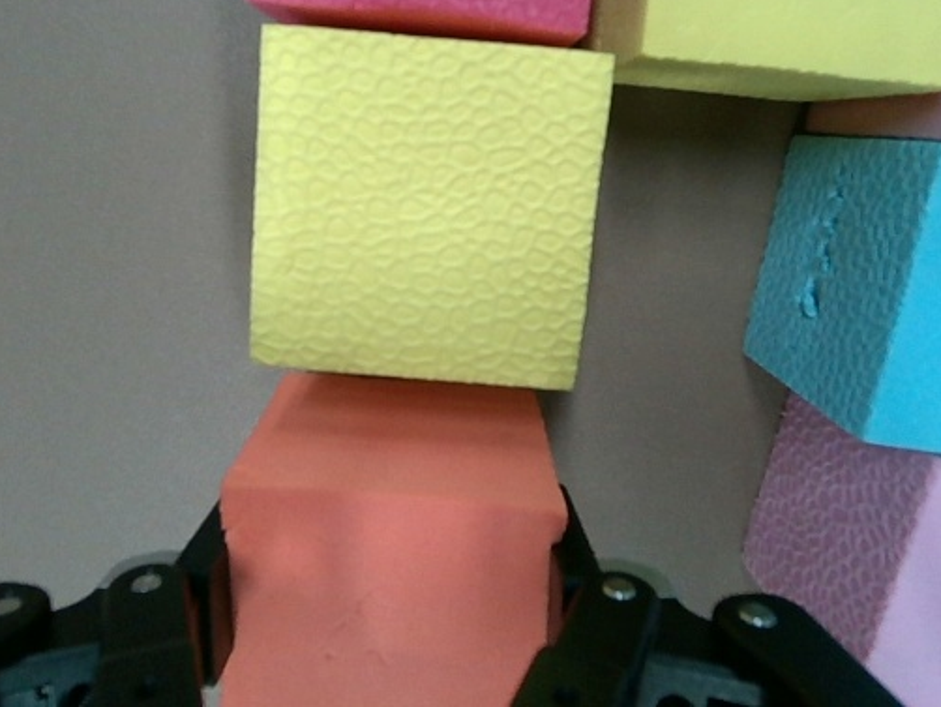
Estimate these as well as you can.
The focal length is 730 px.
The span of the yellow block located at (428,229) from edge to edge is 5.9 centimetres.
The straight-line distance between the yellow block located at (428,229) and the light blue block located at (908,295) is 9.1 centimetres.
Relative to the camera, the yellow block located at (428,229) sits at a depth of 12.6 centimetres.
